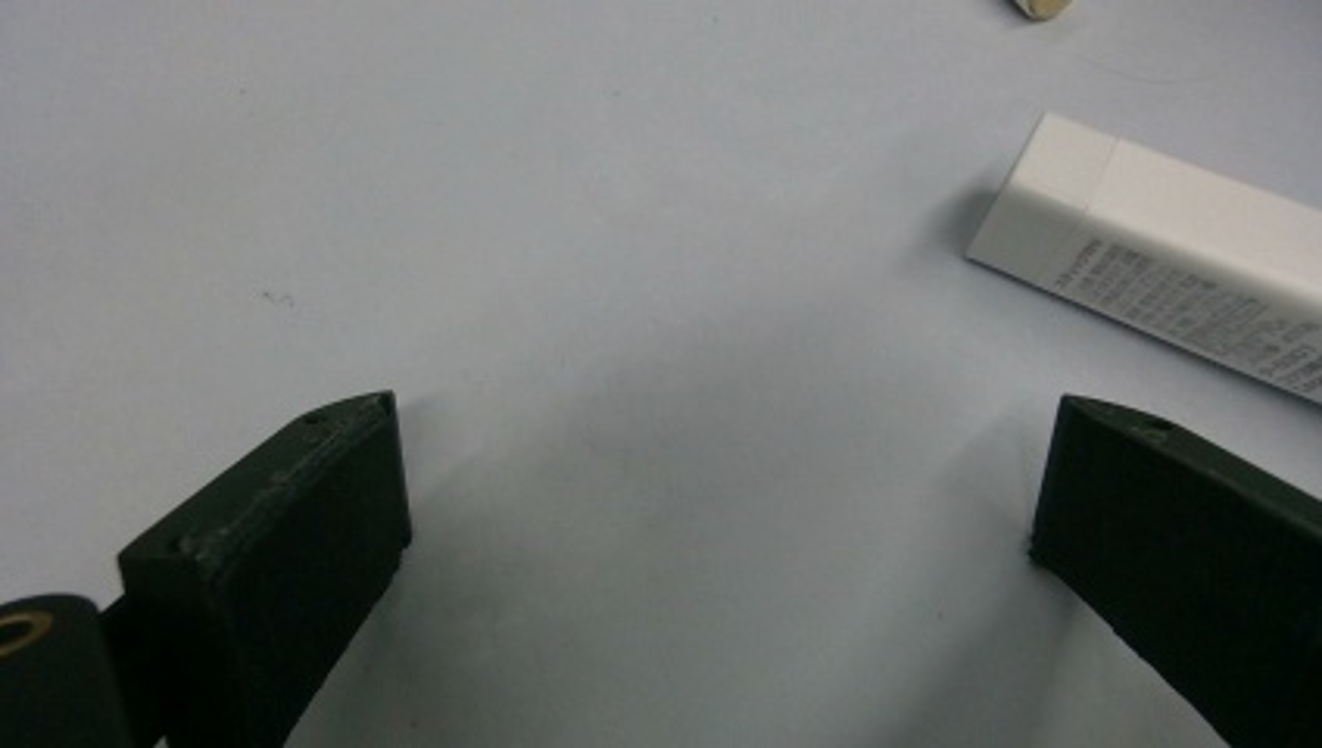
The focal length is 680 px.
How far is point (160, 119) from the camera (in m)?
0.137
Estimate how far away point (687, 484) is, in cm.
10.3
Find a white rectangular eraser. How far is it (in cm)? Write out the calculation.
Location: (1167, 244)
Endpoints: (1143, 328), (1207, 172)
Apparent size = √((1207 − 1143)² + (328 − 172)²) = 169 px
True size ≈ 2.5 cm
Depth = focal length × true size ÷ apparent size = 680 × 2.5 ÷ 169 = 10.1 cm
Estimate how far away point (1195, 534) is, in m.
0.064
